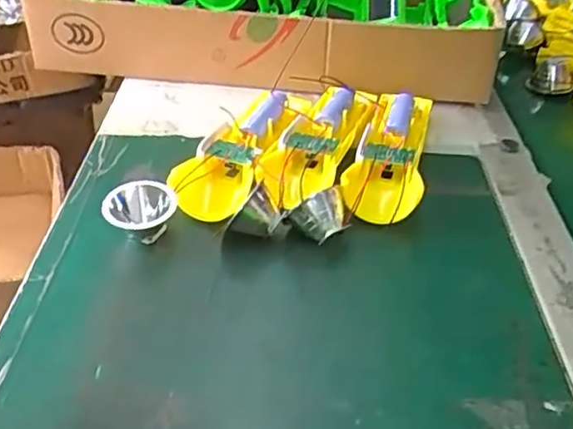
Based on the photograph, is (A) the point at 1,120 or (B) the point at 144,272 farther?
(A) the point at 1,120

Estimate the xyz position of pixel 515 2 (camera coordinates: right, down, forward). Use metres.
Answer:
(0.264, -0.244, 0.758)

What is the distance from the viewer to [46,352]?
332 millimetres

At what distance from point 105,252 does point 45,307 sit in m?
0.050

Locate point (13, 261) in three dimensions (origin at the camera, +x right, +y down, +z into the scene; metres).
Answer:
(-0.300, 0.052, 0.706)

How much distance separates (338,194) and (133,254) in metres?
0.132

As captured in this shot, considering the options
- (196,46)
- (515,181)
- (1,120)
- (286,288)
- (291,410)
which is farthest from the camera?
(1,120)

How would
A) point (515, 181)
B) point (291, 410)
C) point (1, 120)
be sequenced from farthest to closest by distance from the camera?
point (1, 120), point (515, 181), point (291, 410)

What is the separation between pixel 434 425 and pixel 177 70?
0.391 meters

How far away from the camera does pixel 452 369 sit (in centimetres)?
33.5

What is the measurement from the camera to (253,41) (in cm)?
55.4

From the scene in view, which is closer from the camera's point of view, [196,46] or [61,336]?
[61,336]

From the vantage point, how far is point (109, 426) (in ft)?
0.989

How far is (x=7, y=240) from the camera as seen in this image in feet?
2.363

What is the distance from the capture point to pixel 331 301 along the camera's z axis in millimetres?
368

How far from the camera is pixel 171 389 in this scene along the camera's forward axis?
0.317 meters

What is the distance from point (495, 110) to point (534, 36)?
164mm

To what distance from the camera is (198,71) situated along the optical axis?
0.578m

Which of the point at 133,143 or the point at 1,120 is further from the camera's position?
the point at 1,120

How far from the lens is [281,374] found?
32.7 centimetres

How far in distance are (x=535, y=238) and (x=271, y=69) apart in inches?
10.29

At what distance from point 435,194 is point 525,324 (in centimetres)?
12.4

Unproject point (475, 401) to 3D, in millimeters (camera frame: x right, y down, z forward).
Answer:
(93, 92, 323)
